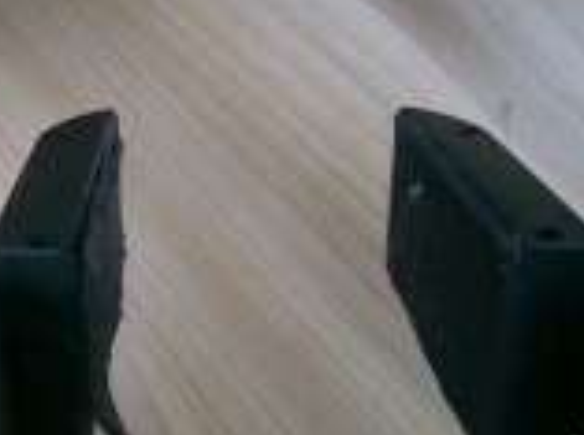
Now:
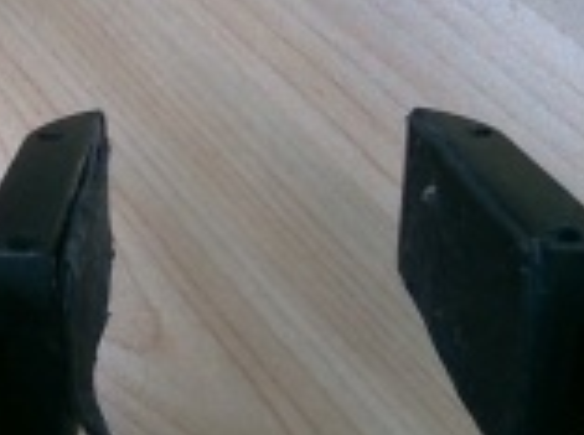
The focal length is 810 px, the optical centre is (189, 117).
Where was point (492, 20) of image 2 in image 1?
hidden
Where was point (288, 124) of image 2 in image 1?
[293, 249]
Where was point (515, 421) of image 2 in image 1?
on the gripper
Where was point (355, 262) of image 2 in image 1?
[352, 381]
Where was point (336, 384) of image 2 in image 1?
out of view
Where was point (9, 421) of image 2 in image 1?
on the gripper
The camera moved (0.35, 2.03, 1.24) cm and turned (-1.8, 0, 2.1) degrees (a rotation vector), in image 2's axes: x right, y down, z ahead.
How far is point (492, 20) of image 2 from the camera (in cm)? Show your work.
In image 1: hidden, so can't triangulate
Depth by eye ≈ 16.1 cm
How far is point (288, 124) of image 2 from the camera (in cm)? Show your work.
In image 1: (293, 249)
Lens distortion: small
With the camera's turn undone = (293, 249) rotated by (1.8, 0, -2.1) degrees = (297, 219)
Parallax in y = 219 − 124 = 95 px
Pixels from centre = 219 − 117 = 102 px
Depth = (focal length × move down − pixels from centre × move ahead) ÷ parallax = (810 × 2.03 − 102 × 1.24) ÷ 95 = (1644.3 − 126.48) ÷ 95 = 1517.82 ÷ 95 = 16.0 cm
